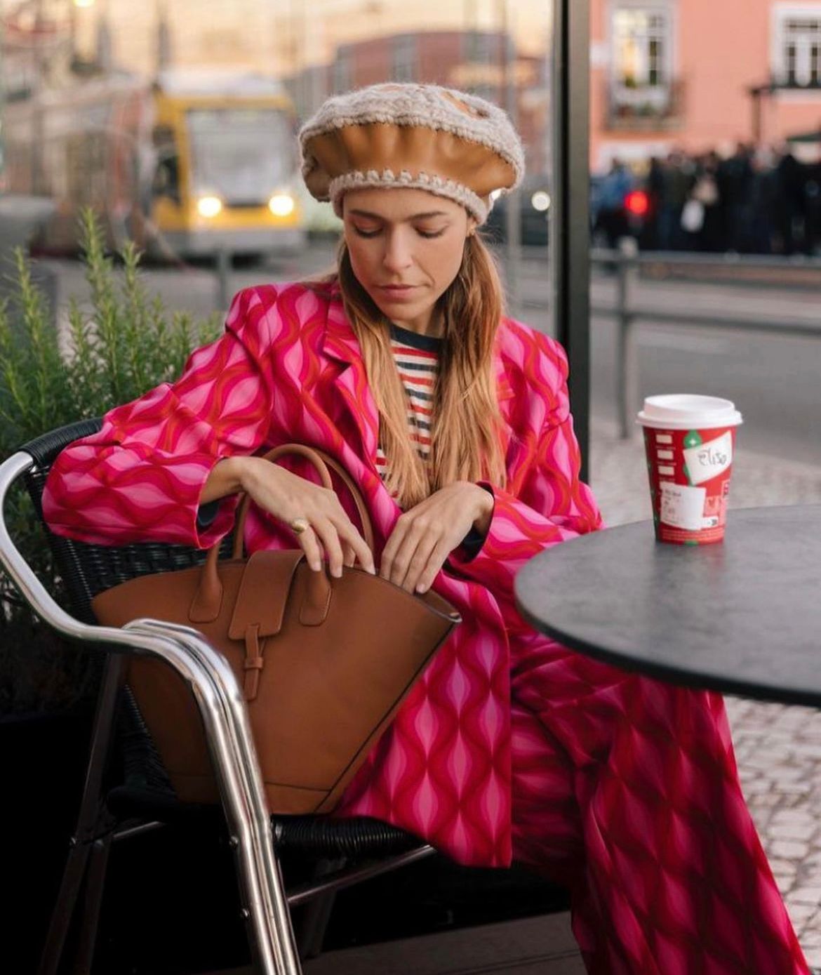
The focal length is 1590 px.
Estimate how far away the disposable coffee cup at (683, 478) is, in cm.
179.7
